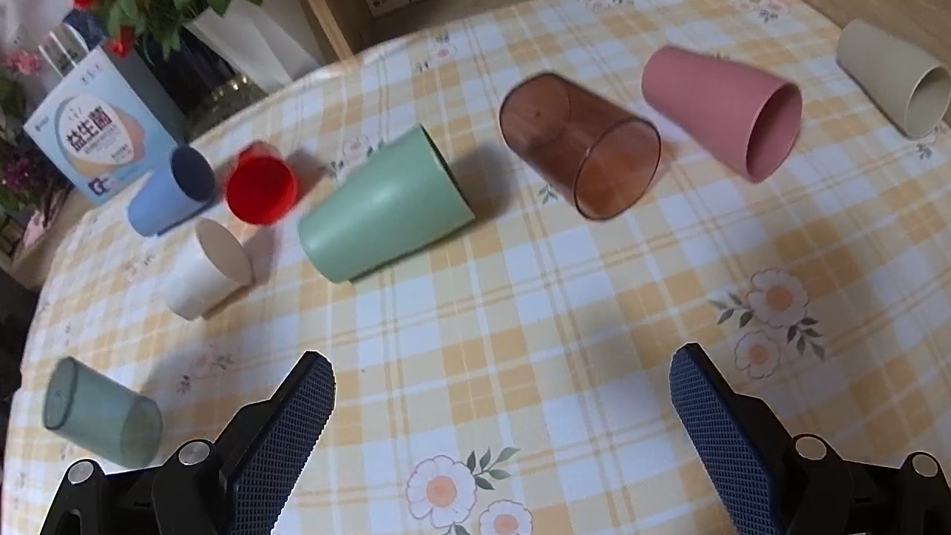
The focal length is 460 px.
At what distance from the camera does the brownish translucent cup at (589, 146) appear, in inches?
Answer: 9.4in
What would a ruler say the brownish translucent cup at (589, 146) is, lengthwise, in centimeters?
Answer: 10.7cm
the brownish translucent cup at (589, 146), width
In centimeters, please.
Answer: 6.1cm
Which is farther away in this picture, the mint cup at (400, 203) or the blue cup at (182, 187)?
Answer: The blue cup
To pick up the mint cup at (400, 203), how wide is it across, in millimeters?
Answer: 62mm
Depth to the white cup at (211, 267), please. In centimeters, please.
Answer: 29.3cm
